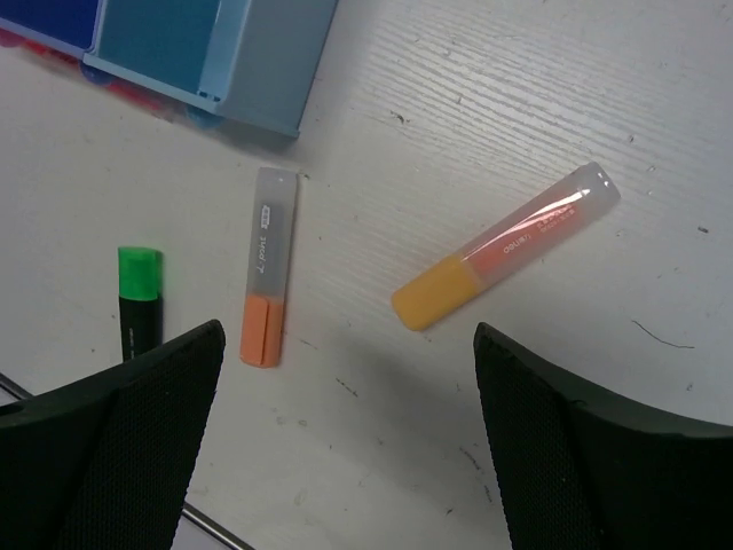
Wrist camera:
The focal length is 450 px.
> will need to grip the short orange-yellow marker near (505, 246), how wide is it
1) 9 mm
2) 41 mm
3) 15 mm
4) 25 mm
4) 25 mm
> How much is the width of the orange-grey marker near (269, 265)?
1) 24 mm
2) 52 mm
1) 24 mm
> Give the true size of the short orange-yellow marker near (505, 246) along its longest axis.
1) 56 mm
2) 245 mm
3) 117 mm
3) 117 mm
